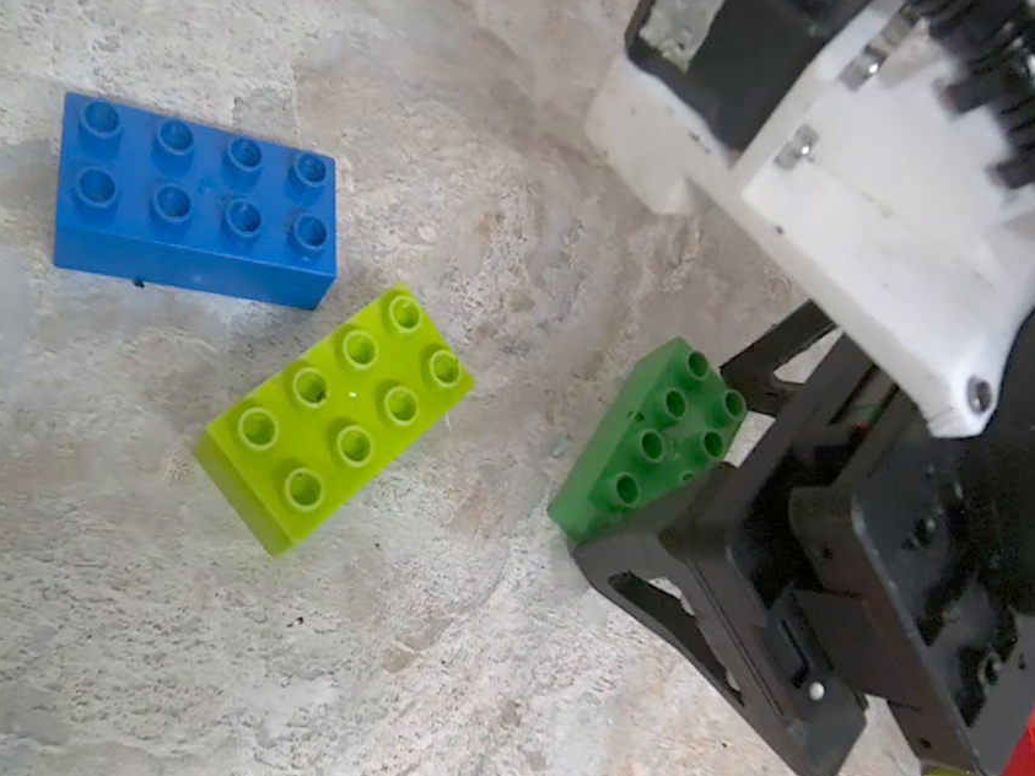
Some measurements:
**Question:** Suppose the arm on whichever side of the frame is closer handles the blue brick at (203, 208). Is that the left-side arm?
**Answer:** Yes

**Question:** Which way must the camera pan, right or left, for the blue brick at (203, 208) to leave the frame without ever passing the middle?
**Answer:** Right

